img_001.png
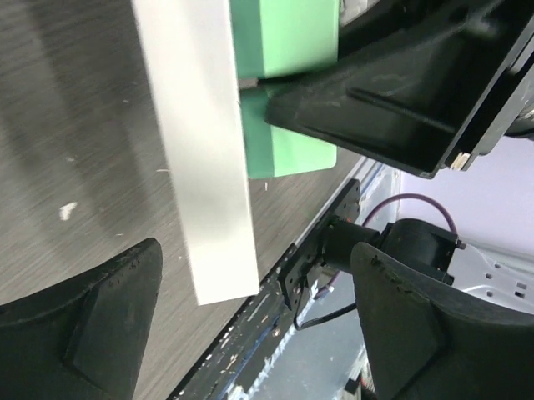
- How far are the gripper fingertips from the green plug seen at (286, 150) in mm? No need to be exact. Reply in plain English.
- 46 mm.
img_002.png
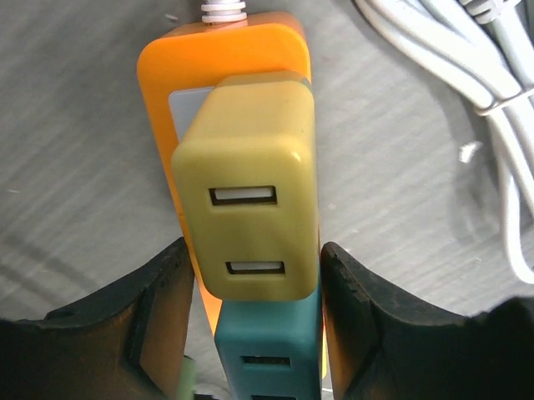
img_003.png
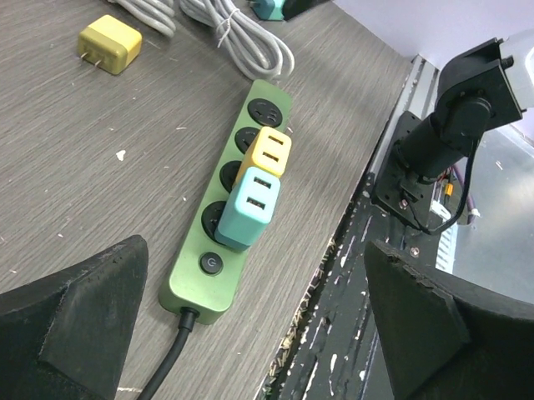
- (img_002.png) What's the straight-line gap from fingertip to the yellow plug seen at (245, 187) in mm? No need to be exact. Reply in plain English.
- approx 83 mm
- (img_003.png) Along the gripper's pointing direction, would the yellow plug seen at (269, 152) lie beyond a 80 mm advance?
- Yep
